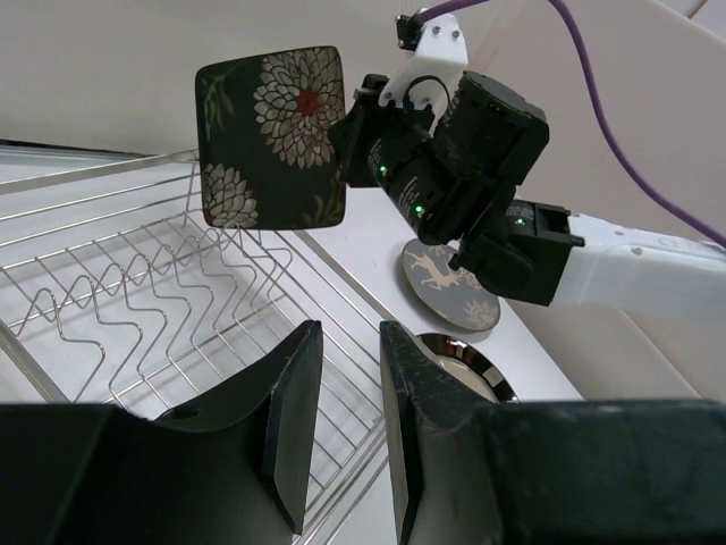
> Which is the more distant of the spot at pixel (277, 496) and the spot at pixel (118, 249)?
the spot at pixel (118, 249)
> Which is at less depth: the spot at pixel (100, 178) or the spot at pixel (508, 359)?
the spot at pixel (100, 178)
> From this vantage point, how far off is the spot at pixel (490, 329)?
79.2 cm
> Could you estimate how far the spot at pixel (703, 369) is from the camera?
70.7 cm
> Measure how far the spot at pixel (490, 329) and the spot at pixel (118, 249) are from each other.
59.5 cm
